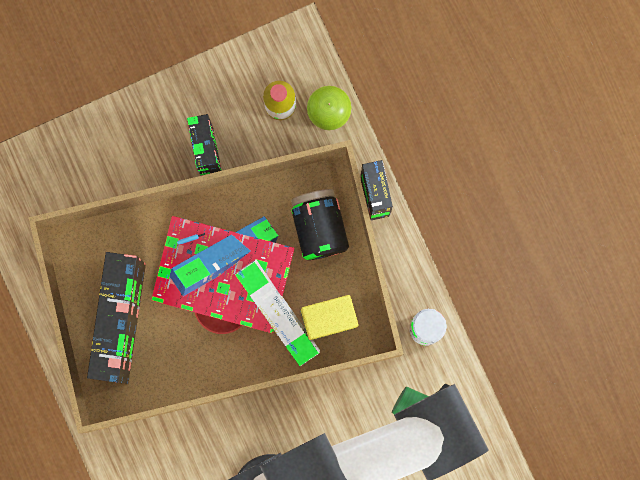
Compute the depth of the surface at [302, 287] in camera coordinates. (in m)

That's 3.49 m.

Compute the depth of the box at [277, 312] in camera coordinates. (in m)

That's 3.39 m.

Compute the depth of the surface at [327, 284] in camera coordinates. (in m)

That's 3.49 m.

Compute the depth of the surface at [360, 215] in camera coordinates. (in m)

That's 3.50 m.

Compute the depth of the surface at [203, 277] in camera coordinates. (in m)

That's 3.39 m.

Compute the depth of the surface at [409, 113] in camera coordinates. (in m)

That's 4.41 m.

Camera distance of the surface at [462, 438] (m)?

I'd estimate 2.82 m.

